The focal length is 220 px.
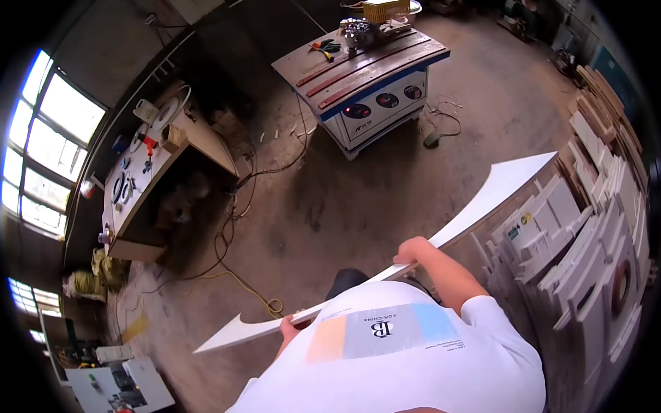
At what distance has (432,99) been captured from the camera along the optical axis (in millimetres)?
1750

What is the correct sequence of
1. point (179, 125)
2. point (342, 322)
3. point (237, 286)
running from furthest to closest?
point (237, 286)
point (179, 125)
point (342, 322)

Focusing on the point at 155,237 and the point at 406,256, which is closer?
the point at 406,256

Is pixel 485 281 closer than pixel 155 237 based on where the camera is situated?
Yes

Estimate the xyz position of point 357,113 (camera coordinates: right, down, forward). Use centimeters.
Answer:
(16.0, -54.8, 119.6)

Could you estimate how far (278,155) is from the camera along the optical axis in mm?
1929

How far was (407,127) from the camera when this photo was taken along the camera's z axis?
1.722 m

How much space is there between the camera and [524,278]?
72.5 centimetres

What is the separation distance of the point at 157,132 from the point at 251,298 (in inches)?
61.61

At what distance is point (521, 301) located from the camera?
0.841 meters

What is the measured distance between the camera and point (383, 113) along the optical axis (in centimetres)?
131.9

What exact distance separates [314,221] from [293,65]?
1.144 m

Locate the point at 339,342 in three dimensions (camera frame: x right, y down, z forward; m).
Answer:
(0.011, 0.182, 0.249)

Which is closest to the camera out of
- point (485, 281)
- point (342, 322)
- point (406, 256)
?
point (342, 322)

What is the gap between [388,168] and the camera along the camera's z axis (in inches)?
64.38

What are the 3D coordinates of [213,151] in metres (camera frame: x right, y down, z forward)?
(-1.001, -0.473, 1.627)

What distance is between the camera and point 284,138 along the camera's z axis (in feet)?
6.438

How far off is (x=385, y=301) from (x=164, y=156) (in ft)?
5.566

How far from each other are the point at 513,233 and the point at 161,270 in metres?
3.168

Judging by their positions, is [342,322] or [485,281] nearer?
[342,322]

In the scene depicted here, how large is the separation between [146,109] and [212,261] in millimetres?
1600

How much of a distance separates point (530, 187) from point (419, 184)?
997mm

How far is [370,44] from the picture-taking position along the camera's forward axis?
1.075 metres
